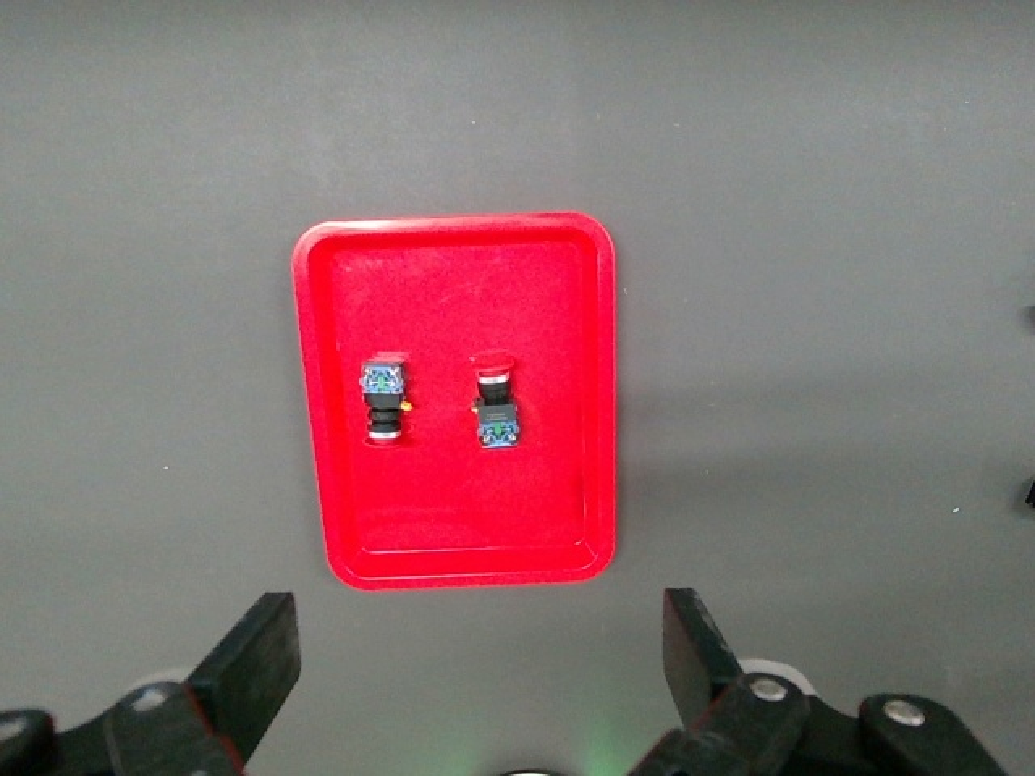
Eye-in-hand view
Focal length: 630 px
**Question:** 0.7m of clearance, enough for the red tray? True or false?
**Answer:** true

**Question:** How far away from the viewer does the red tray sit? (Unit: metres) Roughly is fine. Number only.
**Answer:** 0.60

